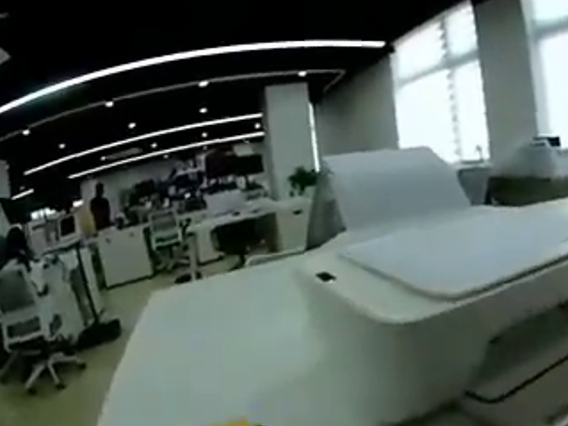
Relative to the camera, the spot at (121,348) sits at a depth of 2.86 m.
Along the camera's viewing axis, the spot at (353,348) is 0.30 m out.
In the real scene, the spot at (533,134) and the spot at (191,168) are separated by 5.01 m, point to point.
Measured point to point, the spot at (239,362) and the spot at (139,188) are 6.02 m apart.
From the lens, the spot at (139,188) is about 6.01 m away.
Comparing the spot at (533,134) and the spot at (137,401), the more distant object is the spot at (533,134).
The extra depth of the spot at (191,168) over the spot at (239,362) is 5.58 m.
